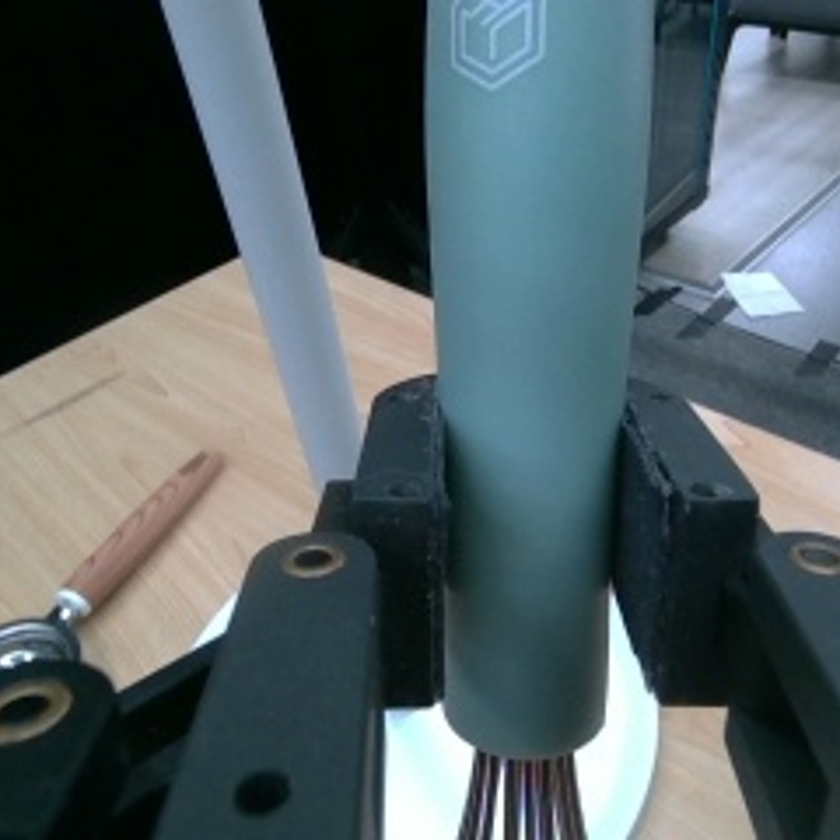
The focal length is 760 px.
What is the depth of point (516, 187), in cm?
8.0
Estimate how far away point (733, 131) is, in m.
2.629
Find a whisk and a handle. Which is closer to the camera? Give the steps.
Whisk: pixel (523, 799), depth ≈ 10.2 cm
Handle: pixel (110, 565), depth ≈ 38.4 cm
Depths: 10.2 < 38.4
Answer: whisk
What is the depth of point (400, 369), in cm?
52.5
